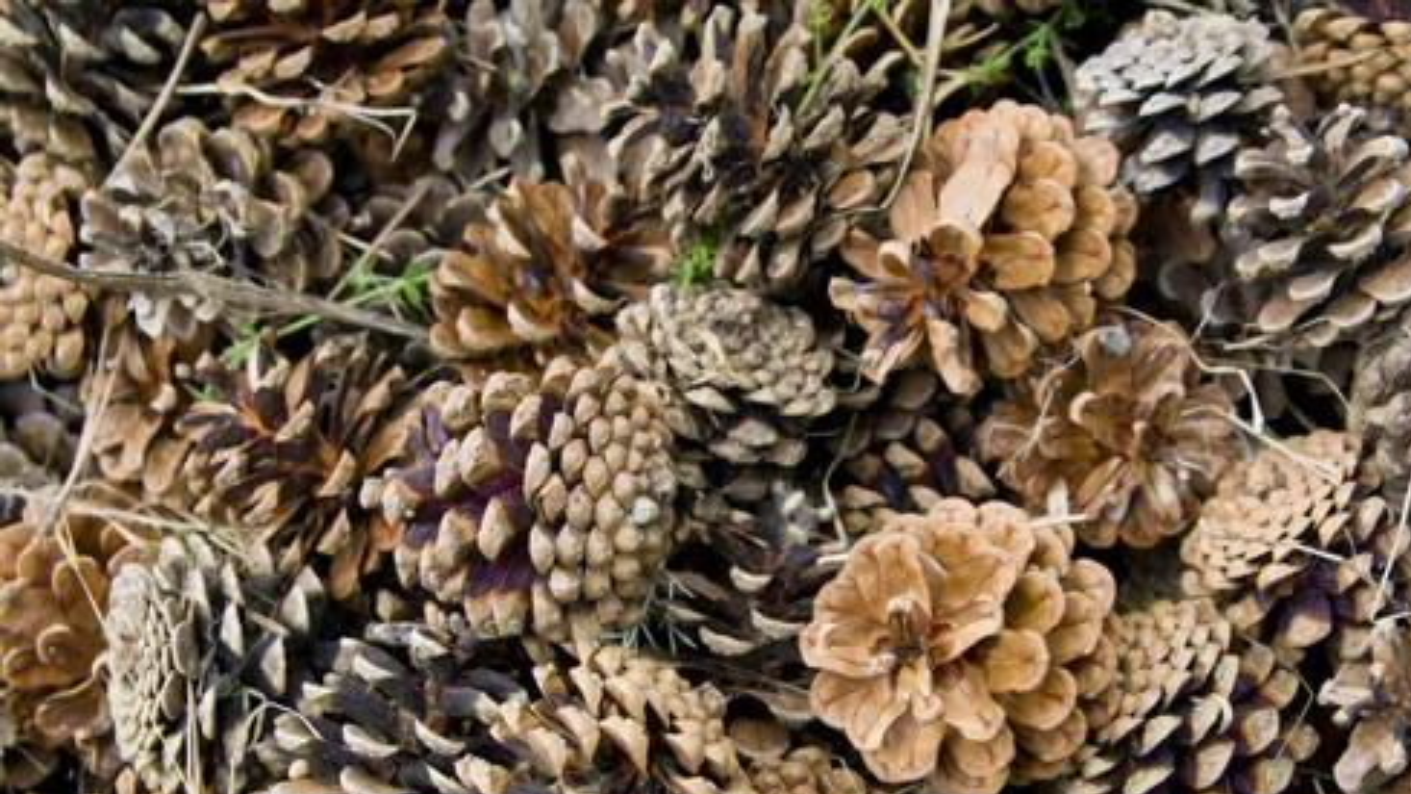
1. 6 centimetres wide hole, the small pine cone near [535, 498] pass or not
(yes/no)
Yes
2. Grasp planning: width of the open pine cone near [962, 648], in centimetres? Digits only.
5.0
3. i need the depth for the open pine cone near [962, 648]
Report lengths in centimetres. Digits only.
35.3
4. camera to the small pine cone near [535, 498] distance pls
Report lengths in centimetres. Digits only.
35.4
